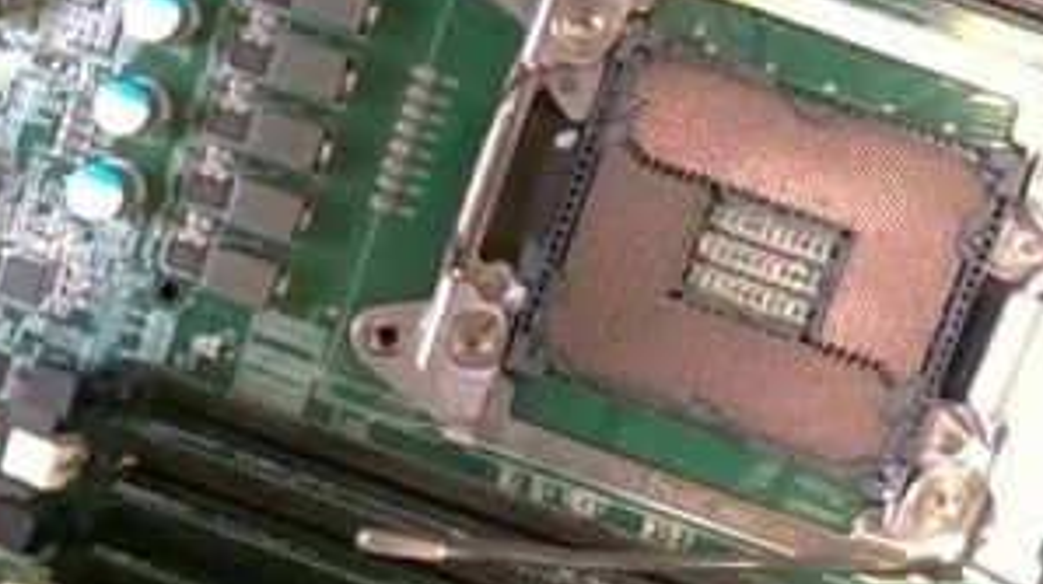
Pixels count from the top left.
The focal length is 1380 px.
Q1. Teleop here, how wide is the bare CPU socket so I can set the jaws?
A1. ~2.3 in.

